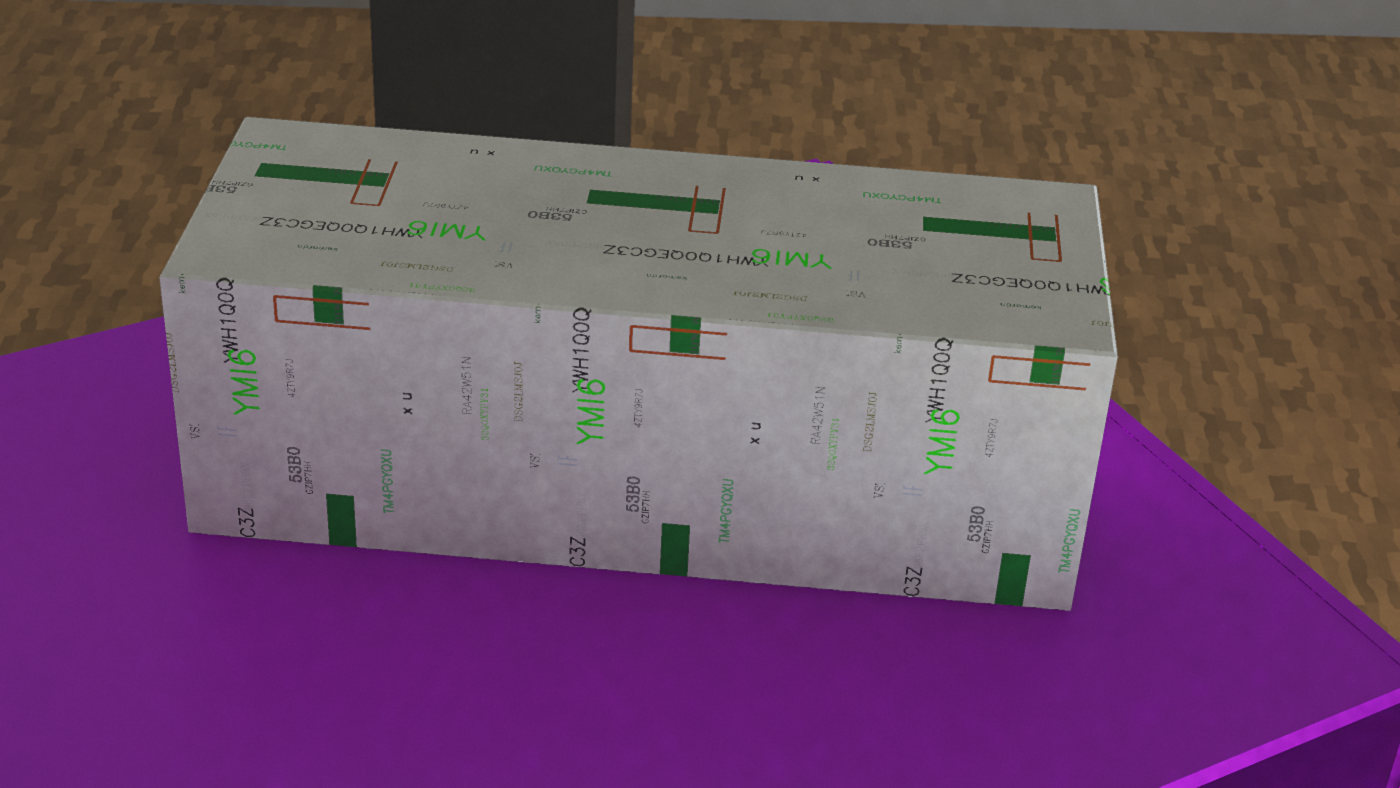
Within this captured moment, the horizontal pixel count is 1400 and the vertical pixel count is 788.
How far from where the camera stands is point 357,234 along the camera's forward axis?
504mm

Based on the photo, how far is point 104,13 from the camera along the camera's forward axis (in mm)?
3075

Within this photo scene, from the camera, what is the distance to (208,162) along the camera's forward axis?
108.37 inches

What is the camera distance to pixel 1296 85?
305.6cm

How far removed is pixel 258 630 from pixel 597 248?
115 millimetres

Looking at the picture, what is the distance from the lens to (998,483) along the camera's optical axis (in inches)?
19.68

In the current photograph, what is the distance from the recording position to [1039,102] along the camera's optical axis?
2982 mm

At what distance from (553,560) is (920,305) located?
107 millimetres

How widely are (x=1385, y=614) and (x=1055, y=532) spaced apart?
1746 millimetres

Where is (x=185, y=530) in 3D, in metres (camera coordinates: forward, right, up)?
(0.530, -0.123, -0.032)

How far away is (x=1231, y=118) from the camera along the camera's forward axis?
296.8cm

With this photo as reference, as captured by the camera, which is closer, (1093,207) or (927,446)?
(927,446)

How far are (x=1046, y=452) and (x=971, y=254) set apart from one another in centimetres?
4.9

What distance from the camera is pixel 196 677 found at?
48.9cm

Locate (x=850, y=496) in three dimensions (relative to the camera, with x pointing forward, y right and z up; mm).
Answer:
(506, 34, -23)
